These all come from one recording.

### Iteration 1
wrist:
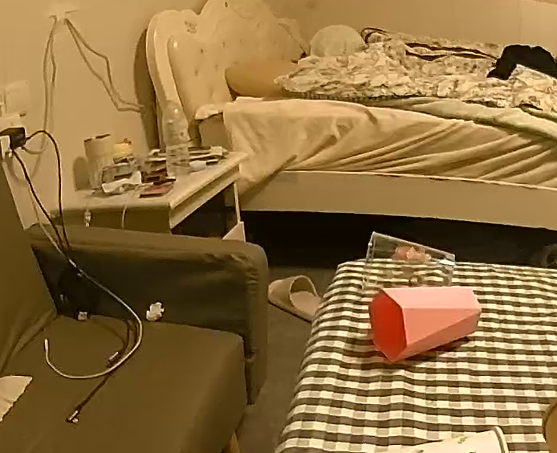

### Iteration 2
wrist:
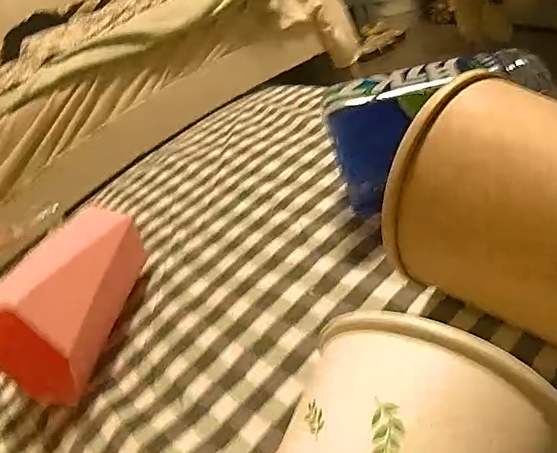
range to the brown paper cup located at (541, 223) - 0.4 ft
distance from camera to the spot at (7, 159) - 3.7 ft
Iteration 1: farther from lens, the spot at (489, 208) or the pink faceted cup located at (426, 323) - The spot at (489, 208)
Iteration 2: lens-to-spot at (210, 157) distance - 1.3 ft
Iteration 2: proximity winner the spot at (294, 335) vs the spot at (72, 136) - The spot at (294, 335)
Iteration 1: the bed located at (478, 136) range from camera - 4.6 ft
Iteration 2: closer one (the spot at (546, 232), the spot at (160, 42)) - The spot at (546, 232)
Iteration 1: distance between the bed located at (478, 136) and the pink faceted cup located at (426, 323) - 3.7 ft
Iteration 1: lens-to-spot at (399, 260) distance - 1.7 ft
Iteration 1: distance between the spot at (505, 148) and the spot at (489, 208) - 0.6 ft
